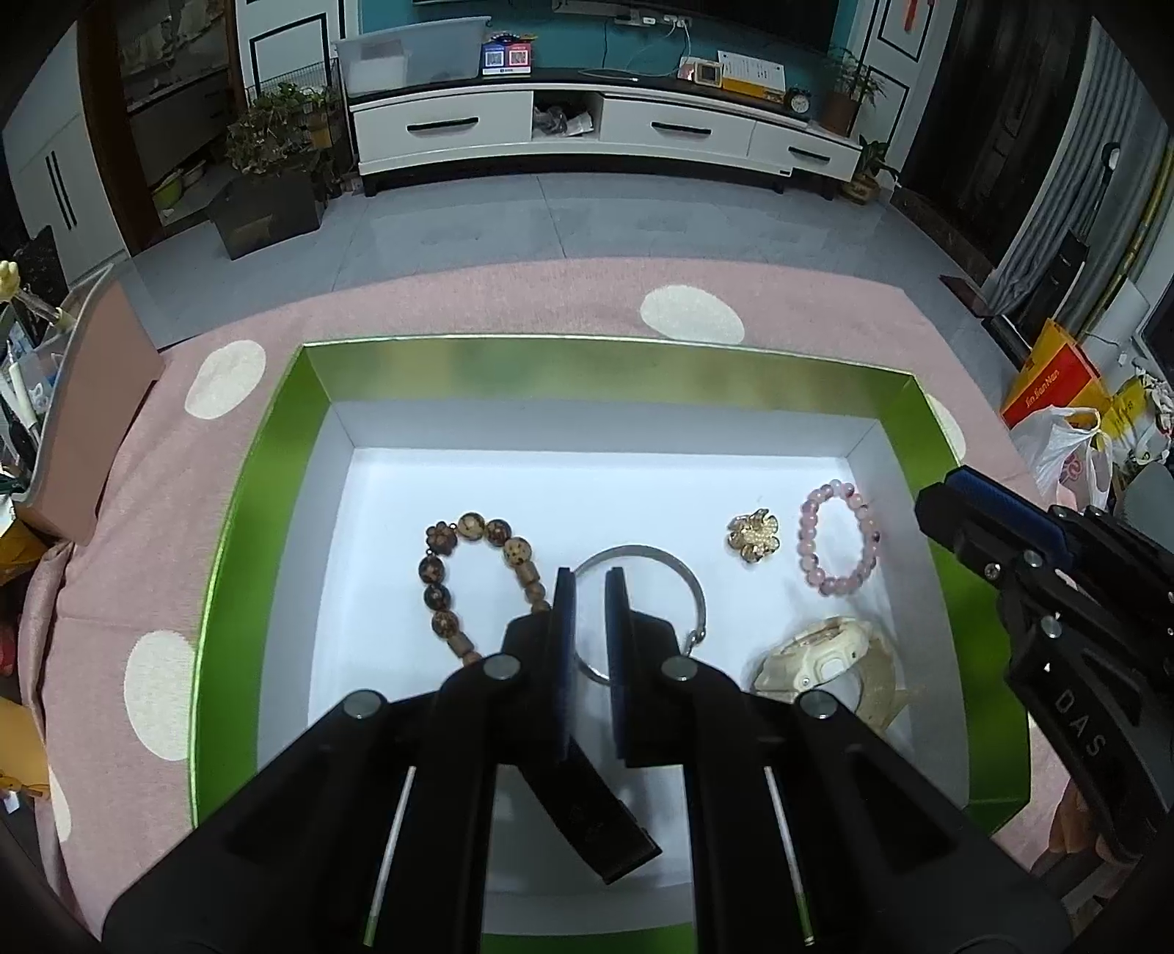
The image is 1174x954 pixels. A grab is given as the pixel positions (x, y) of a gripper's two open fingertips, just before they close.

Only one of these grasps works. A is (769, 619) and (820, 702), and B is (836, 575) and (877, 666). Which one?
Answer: A

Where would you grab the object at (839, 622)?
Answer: [[775, 617], [814, 707]]

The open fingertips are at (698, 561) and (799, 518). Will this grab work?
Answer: Yes

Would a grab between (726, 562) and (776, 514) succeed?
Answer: Yes

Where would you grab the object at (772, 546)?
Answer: [[694, 541], [802, 532]]

